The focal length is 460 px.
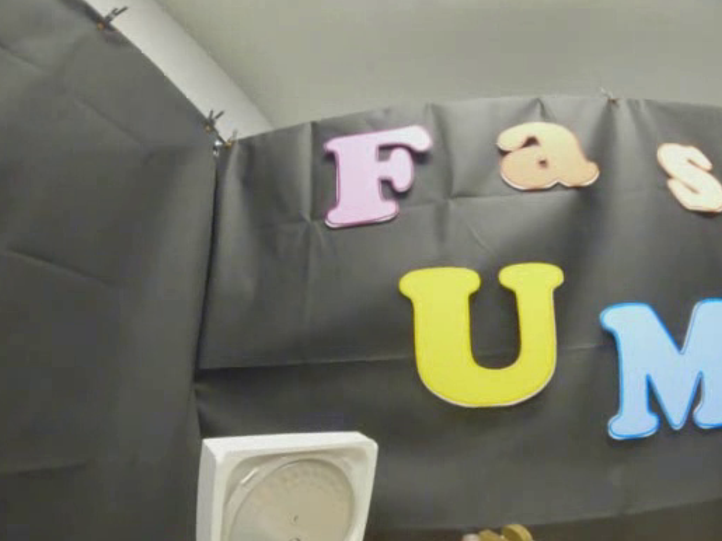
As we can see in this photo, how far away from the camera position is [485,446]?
32.13 inches

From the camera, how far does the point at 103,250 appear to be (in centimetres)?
81.7

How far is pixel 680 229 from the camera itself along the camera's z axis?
35.93 inches

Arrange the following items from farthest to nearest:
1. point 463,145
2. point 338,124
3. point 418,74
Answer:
point 418,74 > point 338,124 > point 463,145

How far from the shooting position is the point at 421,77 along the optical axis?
2.716 meters

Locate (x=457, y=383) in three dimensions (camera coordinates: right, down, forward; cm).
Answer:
(20.2, 25.6, 87.6)

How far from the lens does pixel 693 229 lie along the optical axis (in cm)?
90.3

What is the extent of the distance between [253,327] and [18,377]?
1.870 feet

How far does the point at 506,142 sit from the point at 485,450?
875mm

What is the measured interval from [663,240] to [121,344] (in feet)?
4.135

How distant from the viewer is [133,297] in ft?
2.905

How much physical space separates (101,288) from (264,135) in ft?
2.759

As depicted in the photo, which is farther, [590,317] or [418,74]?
[418,74]

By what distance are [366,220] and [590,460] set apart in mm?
806

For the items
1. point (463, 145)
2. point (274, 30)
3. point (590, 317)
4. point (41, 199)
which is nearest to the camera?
point (41, 199)

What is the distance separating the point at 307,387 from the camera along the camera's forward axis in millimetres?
941

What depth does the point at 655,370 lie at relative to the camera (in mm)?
794

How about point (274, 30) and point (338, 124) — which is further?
point (274, 30)

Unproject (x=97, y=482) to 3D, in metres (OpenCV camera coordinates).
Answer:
(-0.498, 0.430, 0.641)

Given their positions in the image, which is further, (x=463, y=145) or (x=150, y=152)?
(x=463, y=145)

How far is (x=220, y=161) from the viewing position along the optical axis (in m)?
1.361

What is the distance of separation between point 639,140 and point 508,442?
0.999 metres

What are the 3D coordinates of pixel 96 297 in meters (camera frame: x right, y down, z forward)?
(-0.520, 0.038, 0.775)
